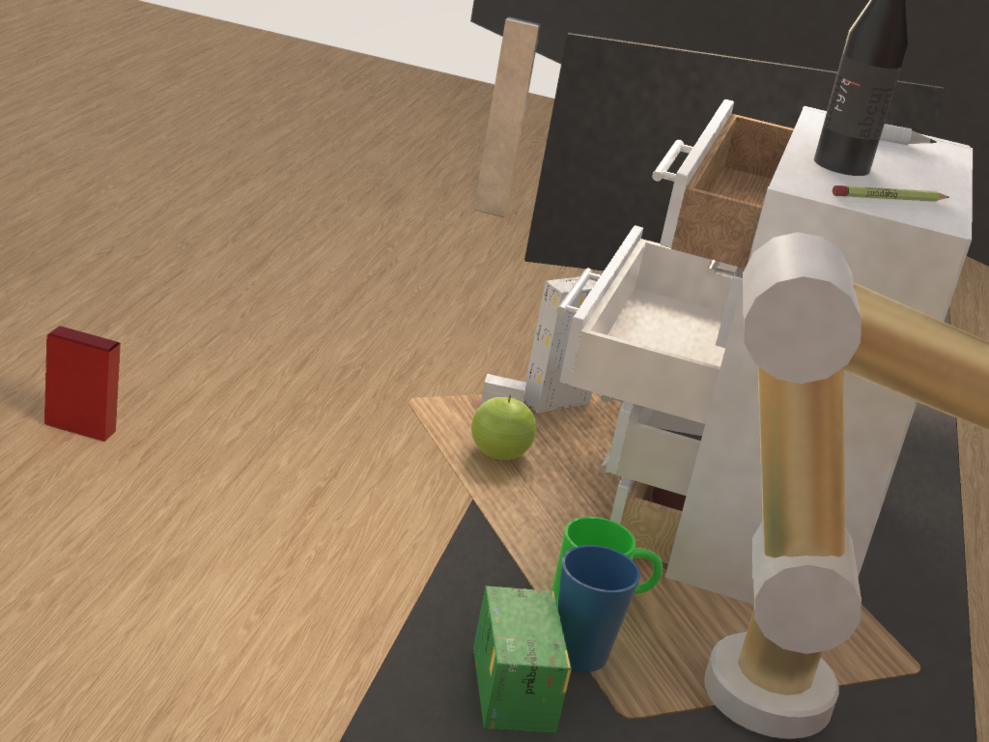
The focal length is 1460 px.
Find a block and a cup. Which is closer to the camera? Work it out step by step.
Block: at (502, 388), depth ≈ 191.5 cm
Cup: at (593, 607), depth ≈ 141.8 cm
Depths: 141.8 < 191.5
Closer to the camera: cup
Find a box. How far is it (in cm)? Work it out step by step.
Pixel: (521, 660)
Endpoints: (517, 729), (526, 589)
Size in pixels = sqrt((526 - 517)^2 + (729 - 589)^2) = 140 px
Physical size ≈ 13.8 cm
Distance = focal length * physical size / size in pixels = 1460 * 13.8 / 140 = 143.9 cm
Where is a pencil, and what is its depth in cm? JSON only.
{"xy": [888, 193], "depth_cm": 145.9}
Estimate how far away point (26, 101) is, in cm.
505.5
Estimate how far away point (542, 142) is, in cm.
560.1
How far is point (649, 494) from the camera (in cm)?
177.3
